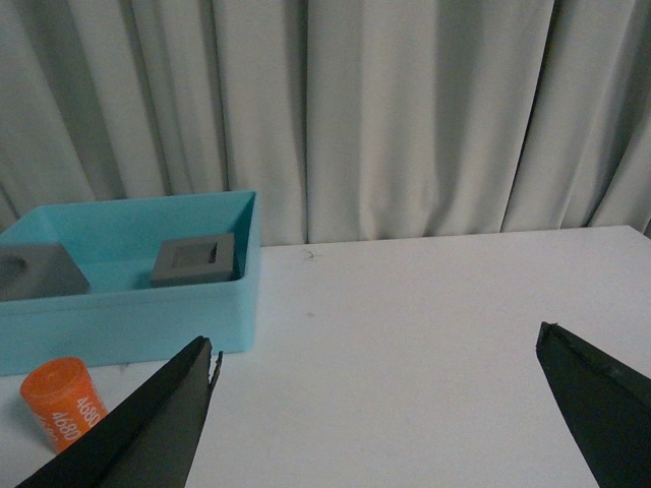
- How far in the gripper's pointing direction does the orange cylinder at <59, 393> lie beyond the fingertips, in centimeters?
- 13.9 cm
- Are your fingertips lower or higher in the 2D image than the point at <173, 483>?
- higher
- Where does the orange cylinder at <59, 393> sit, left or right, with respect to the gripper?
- left
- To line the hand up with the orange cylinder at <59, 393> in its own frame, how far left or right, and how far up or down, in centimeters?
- 21.7 cm left / 18.7 cm down
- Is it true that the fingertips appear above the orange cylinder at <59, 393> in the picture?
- yes
